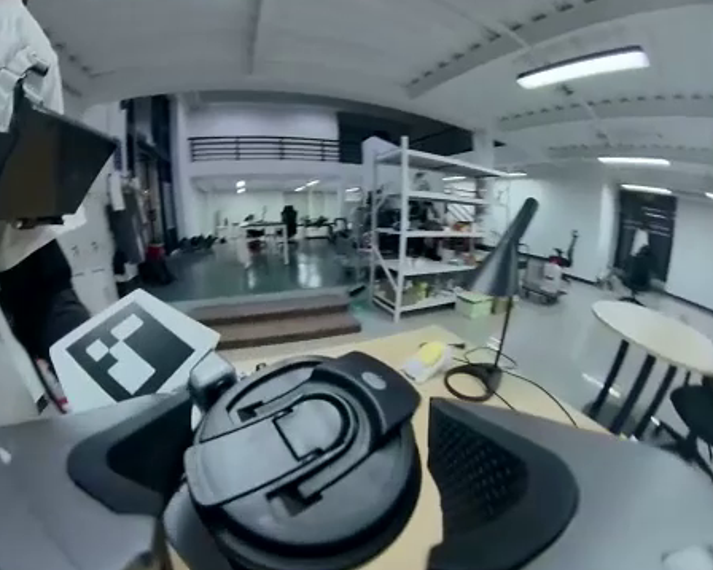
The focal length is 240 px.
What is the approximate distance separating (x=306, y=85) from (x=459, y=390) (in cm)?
298.0

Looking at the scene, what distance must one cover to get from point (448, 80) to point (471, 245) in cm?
215.4

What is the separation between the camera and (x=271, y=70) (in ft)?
6.158

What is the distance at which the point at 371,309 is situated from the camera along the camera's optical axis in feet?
9.547

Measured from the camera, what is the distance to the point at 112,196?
170.6cm

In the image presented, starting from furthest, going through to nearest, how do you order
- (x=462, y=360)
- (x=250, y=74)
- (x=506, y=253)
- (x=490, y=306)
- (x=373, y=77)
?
(x=490, y=306)
(x=373, y=77)
(x=250, y=74)
(x=462, y=360)
(x=506, y=253)

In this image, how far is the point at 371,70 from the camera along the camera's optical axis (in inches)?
86.61

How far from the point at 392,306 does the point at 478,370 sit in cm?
211.3

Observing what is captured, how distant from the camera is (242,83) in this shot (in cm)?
186.5

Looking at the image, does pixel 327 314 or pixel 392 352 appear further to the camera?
pixel 327 314

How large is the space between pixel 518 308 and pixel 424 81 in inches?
127.65

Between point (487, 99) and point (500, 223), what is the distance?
1.726 meters

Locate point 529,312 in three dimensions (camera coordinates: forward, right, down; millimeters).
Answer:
(3187, 2489, 390)

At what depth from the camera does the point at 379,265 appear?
313.0 centimetres

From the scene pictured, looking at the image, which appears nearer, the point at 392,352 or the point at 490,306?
the point at 392,352

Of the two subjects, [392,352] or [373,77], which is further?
[373,77]

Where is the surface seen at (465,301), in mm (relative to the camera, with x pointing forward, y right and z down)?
(2971, 1369, 206)

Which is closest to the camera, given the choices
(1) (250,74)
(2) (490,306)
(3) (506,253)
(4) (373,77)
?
(3) (506,253)

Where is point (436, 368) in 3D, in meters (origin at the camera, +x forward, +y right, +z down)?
(0.674, 0.235, 0.238)

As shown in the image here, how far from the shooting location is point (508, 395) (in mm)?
598

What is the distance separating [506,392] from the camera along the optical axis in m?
0.609

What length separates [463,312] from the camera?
2.989 m

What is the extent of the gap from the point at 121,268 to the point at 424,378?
129.69 inches
